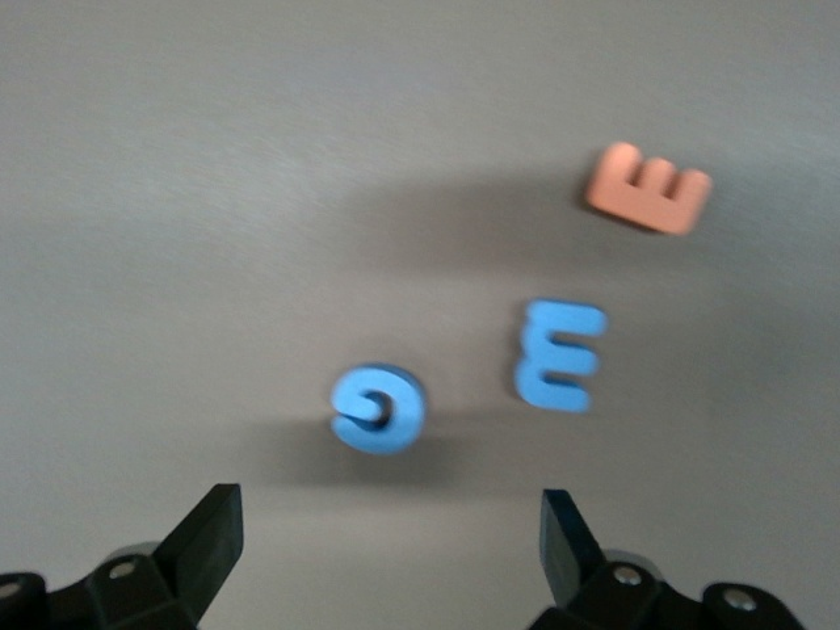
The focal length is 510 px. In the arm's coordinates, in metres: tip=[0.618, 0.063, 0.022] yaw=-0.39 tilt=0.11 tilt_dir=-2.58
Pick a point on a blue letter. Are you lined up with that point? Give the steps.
Blue letter: pixel (377, 399)
Where the gripper would land: (401, 473)
Gap right in the image ≈ -0.007 m
Gap up in the image ≈ 0.031 m
Image right, in the arm's axes = (cos(yaw), sin(yaw)) = (cos(-0.39), sin(-0.39)) = (0.925, -0.380)
Image up, in the arm's axes = (-sin(yaw), cos(yaw)) = (0.380, 0.925)
Move = gap right · image right + gap up · image up = -0.007 · (0.925, -0.380) + 0.031 · (0.380, 0.925) = (0.005, 0.031) m
Goal = tip + move = (0.618, 0.063) + (0.005, 0.031) = (0.623, 0.094) m
Length of the move = √(0.005² + 0.031²) = 0.031 m
Lined up (within 0.02 m)? 0.031 ≥ 0.02, so no
